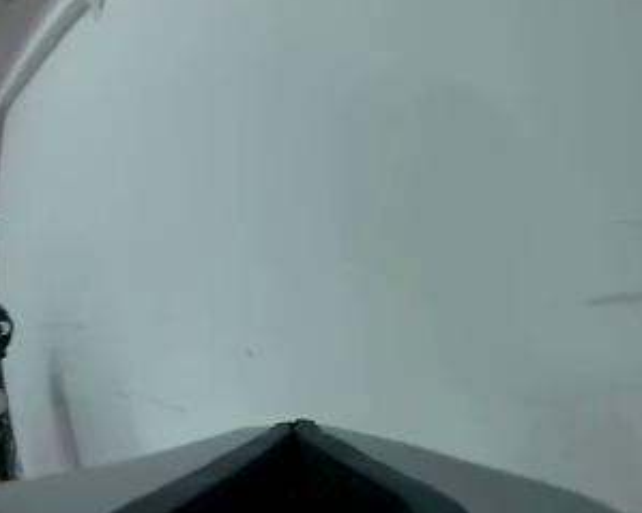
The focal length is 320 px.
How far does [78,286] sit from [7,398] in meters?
1.030

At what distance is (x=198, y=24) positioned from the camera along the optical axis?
53.8 centimetres

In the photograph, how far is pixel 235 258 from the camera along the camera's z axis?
0.478m

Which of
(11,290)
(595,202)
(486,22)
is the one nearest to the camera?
(595,202)

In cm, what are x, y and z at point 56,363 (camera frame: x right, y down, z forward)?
(-76.3, 31.2, 75.0)

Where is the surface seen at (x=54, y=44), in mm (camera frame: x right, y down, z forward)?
(-1011, -832, 894)

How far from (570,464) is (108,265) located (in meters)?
0.852

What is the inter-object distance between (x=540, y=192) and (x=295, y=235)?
299 mm

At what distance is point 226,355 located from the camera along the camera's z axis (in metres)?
0.481

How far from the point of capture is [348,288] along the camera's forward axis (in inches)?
15.81

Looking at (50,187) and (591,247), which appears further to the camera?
(50,187)

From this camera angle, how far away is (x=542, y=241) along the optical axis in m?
0.311

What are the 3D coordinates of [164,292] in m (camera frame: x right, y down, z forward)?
(-0.281, 0.066, 0.544)

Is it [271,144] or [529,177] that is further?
[271,144]

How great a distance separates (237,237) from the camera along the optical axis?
478 mm

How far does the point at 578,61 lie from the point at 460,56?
0.456ft

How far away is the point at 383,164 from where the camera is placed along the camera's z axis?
0.387 m

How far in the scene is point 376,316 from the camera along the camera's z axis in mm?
386

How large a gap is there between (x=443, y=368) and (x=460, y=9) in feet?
1.447

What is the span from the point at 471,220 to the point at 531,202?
68mm

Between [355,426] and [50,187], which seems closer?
[355,426]

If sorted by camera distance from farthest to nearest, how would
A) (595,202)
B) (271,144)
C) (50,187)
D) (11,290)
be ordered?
1. (11,290)
2. (50,187)
3. (271,144)
4. (595,202)

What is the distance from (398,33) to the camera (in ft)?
1.239
